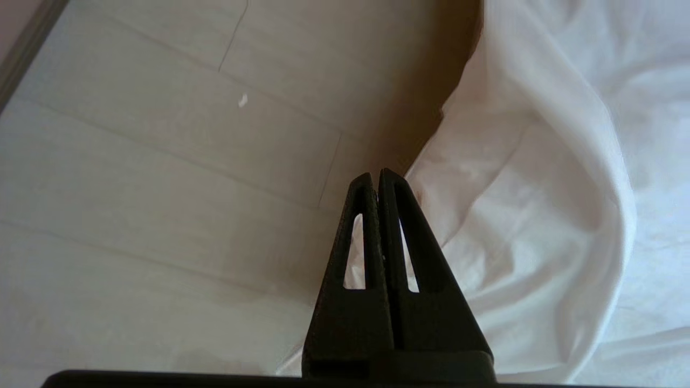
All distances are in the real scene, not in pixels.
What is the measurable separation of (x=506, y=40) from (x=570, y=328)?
0.310 metres

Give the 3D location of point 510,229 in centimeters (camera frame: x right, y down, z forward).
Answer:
(15.7, 3.0, 33.6)

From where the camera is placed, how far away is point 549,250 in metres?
0.332

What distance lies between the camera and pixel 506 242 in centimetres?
34.3

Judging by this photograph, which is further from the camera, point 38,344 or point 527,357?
point 38,344

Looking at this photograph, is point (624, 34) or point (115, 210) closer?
point (624, 34)

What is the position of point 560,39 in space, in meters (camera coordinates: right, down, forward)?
(0.233, -0.174, 0.380)

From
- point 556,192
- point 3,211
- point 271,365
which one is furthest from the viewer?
point 271,365

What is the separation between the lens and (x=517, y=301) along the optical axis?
35.4 cm

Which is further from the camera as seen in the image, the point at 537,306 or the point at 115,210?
the point at 115,210

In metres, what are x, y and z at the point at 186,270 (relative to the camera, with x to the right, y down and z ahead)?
(-0.307, 0.138, 0.670)

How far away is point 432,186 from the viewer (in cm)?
39.7

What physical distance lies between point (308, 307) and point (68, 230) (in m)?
0.474

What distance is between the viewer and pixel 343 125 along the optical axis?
80.7 cm

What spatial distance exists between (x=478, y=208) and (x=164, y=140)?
575 mm

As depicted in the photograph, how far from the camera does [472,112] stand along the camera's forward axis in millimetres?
431

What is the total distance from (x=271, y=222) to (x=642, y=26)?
2.102 feet

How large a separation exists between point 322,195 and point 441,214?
0.432m

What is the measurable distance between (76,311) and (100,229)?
5.75 inches

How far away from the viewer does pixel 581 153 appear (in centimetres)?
30.8

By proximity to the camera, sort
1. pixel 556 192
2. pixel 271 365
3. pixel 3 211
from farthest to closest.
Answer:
pixel 271 365, pixel 3 211, pixel 556 192

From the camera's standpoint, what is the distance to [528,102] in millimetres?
346

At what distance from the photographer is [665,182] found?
1.050ft
